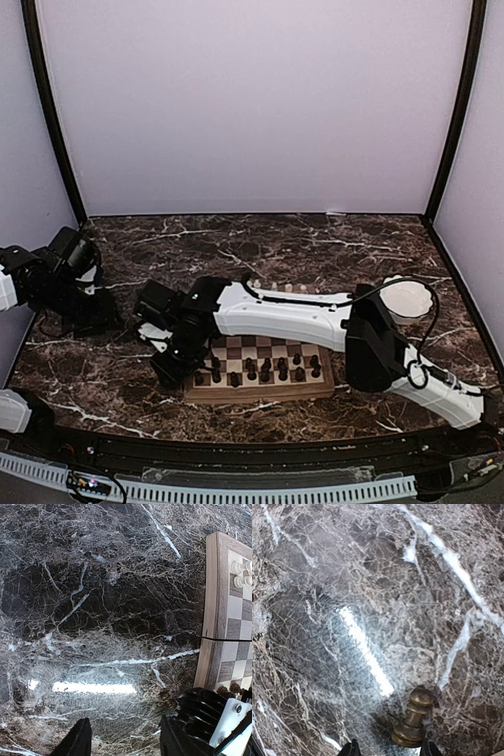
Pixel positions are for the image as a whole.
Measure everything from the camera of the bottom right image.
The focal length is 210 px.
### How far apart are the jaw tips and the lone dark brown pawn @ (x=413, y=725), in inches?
0.7 inches

